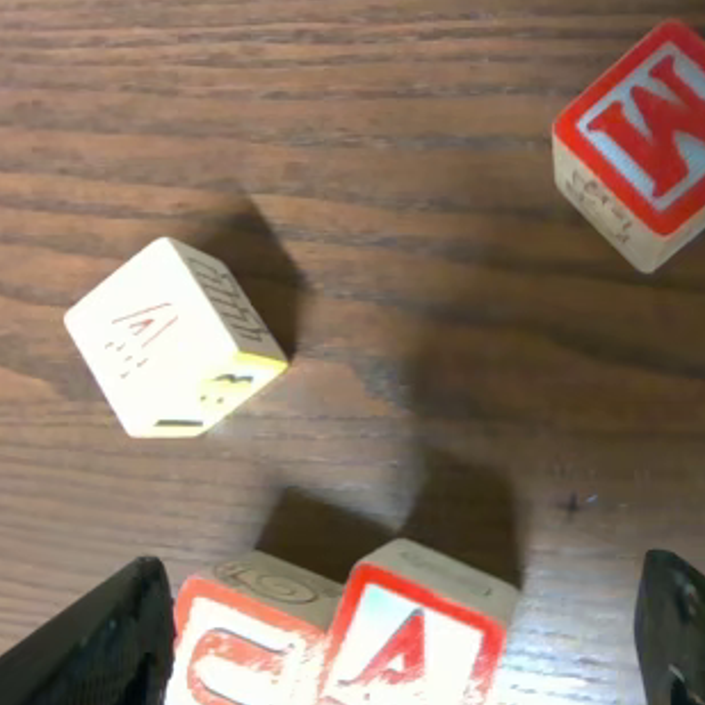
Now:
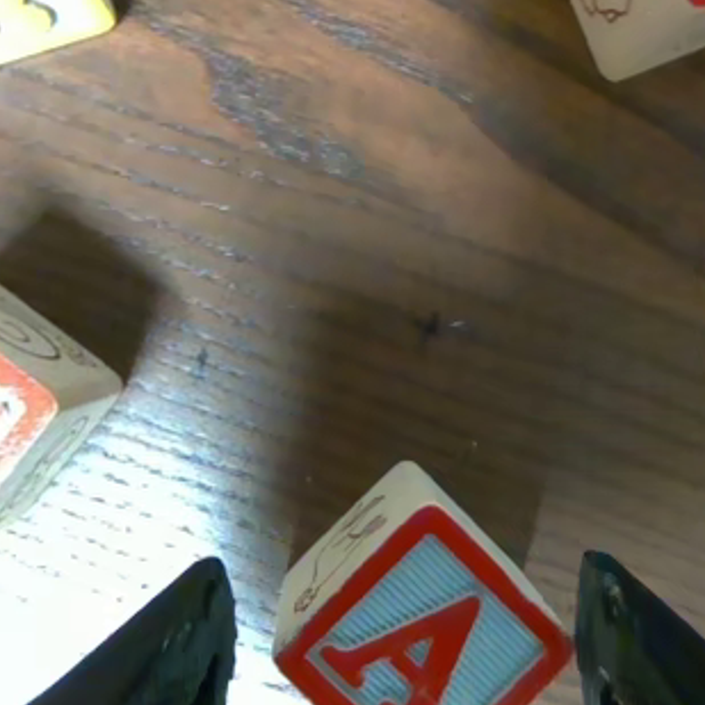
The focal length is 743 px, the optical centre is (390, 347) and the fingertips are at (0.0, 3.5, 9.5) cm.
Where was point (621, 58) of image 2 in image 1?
[644, 260]
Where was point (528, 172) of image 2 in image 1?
[608, 365]
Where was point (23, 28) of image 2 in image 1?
[235, 393]
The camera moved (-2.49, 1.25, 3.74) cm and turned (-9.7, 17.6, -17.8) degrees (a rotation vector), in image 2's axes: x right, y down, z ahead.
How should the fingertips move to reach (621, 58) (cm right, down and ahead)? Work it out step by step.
Same point in image 1: (644, 260)
Lens distortion: small
Without the rotation = (644, 260) rotated by (9.7, -17.6, 17.8) degrees = (446, 185)
Disparity in x = 446 - 621 = -175 px
Pixels from centre = 446 - 390 = 56 px
Depth = (focal length * move right - pixels from centre * move ahead) / disparity = (743 * (-2.49) - 56 * 3.74) / (-175) = (-1850.07 - 209.44) / (-175) = -2059.51 / (-175) = 11.8 cm
Right of the camera = (x - centre x) * depth / focal length = (621 - 390) * 11.8 / 743 = 3.7 cm
Down from the camera = (y - centre y) * depth / focal length = (58 - 347) * 11.8 / 743 = -4.6 cm
Offset = (right, down, depth) - fingertips = (3.7, -4.6, 11.8) - (0.0, 3.5, 9.5) = (3.7, -8.1, 2.3) cm
Between the fingers? no
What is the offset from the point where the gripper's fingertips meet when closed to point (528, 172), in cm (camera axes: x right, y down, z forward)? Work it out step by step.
Same point in image 1: (608, 365)
Lens distortion: small
Without the rotation = (608, 365) rotated by (9.7, -17.6, 17.8) degrees = (381, 270)
Disparity in x = 381 - 528 = -147 px
Pixels from centre = 381 - 390 = -9 px
Depth = (focal length * move right - pixels from centre * move ahead) / disparity = (743 * (-2.49) - (-9) * 3.74) / (-147) = (-1850.07 - (-33.66)) / (-147) = -1816.41 / (-147) = 12.4 cm
Right of the camera = (x - centre x) * depth / focal length = (528 - 390) * 12.4 / 743 = 2.3 cm
Down from the camera = (y - centre y) * depth / focal length = (172 - 347) * 12.4 / 743 = -2.9 cm
Offset = (right, down, depth) - fingertips = (2.3, -2.9, 12.4) - (0.0, 3.5, 9.5) = (2.3, -6.4, 2.9) cm
Between the fingers? no
